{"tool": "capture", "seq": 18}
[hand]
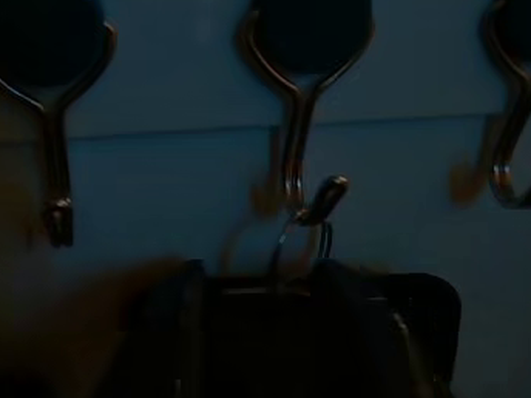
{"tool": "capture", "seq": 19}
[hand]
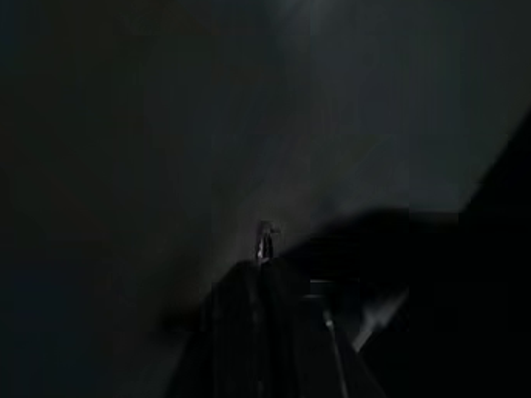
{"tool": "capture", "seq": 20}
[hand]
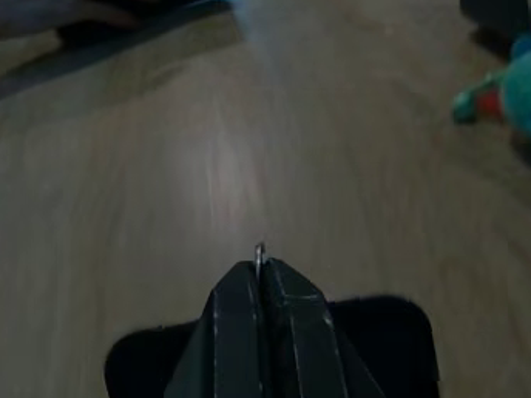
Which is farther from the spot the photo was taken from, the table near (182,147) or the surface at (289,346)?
the table near (182,147)
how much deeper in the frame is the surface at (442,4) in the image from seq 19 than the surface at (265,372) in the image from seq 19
77.7 centimeters
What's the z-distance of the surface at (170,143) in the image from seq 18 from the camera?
11.2 centimeters
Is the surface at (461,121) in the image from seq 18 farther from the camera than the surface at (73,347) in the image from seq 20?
no
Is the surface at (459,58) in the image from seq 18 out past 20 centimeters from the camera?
no
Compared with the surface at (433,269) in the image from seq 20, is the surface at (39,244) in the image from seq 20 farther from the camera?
yes
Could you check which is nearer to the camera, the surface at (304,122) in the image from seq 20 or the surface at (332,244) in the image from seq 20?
the surface at (332,244) in the image from seq 20
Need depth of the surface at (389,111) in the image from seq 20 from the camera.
33.7 centimeters
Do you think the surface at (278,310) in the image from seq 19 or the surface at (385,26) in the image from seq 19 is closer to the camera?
the surface at (278,310) in the image from seq 19
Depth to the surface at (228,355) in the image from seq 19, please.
8.0 centimeters
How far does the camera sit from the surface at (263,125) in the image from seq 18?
11.4 centimeters
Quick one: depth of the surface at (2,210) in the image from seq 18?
10.9 centimeters
